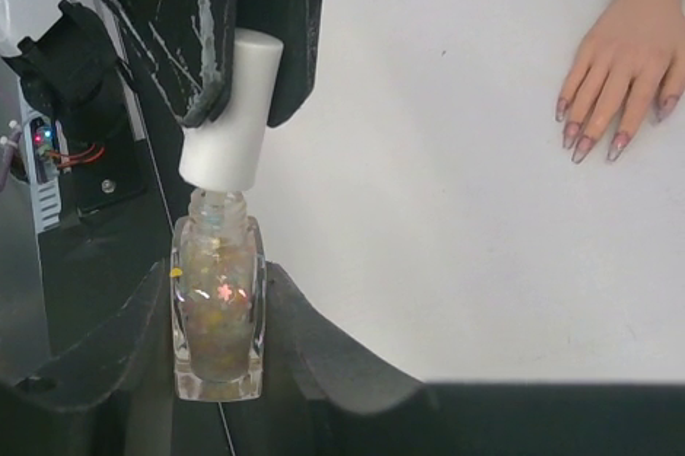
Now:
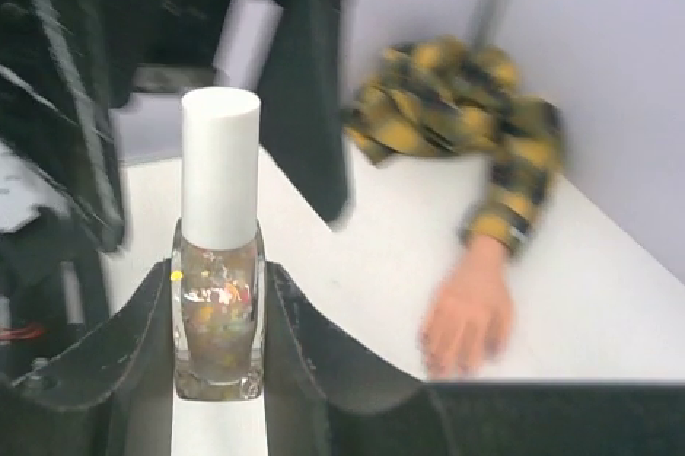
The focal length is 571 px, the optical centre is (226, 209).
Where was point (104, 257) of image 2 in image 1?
hidden
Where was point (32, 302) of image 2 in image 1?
[90, 122]
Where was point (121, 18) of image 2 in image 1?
out of view
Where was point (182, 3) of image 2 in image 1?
out of view
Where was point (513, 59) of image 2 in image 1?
out of view
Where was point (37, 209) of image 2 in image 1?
[58, 7]
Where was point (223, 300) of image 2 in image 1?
moved
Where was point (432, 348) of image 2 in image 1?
[577, 117]
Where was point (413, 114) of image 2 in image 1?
out of view
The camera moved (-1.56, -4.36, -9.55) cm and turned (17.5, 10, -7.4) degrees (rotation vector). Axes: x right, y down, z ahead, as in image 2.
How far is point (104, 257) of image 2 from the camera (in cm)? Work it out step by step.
In image 1: hidden, so can't triangulate
Depth by eye: about 72.7 cm
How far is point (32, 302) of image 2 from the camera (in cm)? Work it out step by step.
In image 1: (90, 122)
Lens distortion: small
Corrected for the turn = (90, 122) rotated by (-17.5, -10, 7.4) degrees = (-19, 273)
Disparity in x = -19 - 32 = -51 px
Pixels from centre = -19 - 226 = -245 px
Depth = (focal length * move right - pixels from centre * move ahead) / disparity = (571 * (-1.56) - (-245) * (-9.55)) / (-51) = (-890.76 - 2339.75) / (-51) = -3230.51 / (-51) = 63.3 cm
